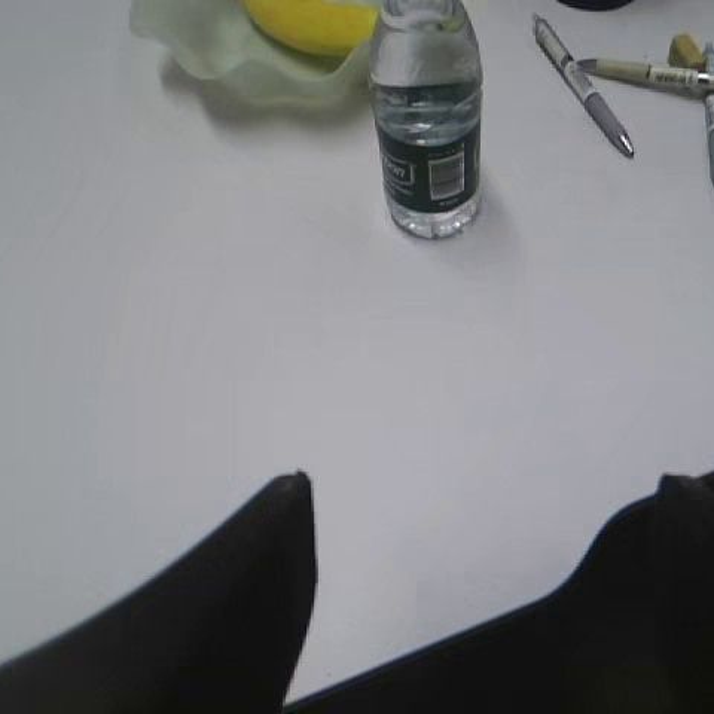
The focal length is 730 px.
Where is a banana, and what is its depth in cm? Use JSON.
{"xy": [326, 29], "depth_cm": 49.7}
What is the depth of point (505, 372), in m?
0.392
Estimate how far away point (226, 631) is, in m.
0.082
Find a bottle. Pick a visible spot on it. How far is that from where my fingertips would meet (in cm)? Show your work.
Where the fingertips would meet: at (481, 546), depth ~ 12.0 cm
Bottle: at (426, 55), depth ~ 34.5 cm
Ahead = object depth - fingertip depth = 34.5 - 12.0 = 22.5 cm
Right of the fingertips ~ -2.1 cm
Down from the fingertips ~ -16.4 cm
Total distance = sqrt(ahead**2 + right**2 + down**2) = sqrt(22.5**2 + (-2.1)**2 + (-16.4)**2) = 27.9 cm
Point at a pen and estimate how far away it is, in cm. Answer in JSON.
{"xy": [677, 78], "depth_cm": 50.1}
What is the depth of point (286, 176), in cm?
47.3
